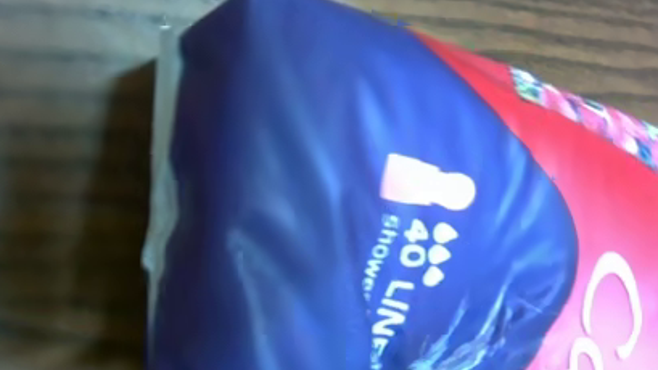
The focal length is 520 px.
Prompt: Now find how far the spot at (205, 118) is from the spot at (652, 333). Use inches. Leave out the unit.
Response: 3

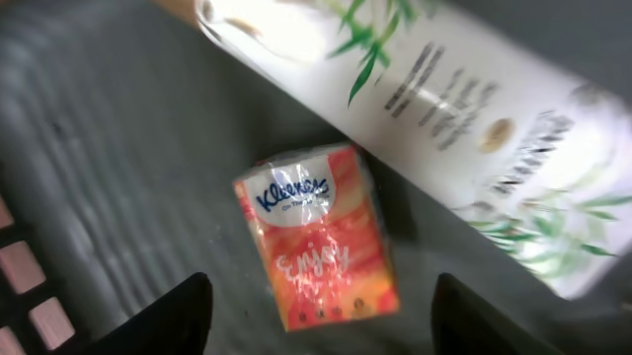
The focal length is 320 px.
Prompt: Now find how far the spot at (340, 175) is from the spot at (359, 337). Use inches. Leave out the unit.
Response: 4

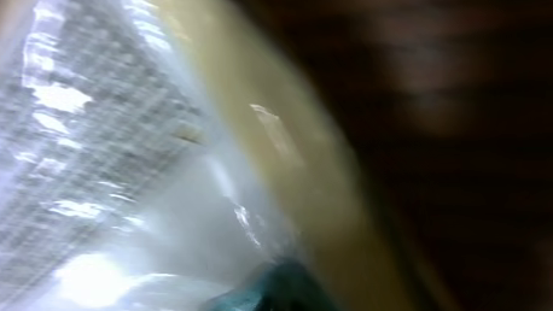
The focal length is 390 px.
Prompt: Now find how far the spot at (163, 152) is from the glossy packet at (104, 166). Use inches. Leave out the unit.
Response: 1

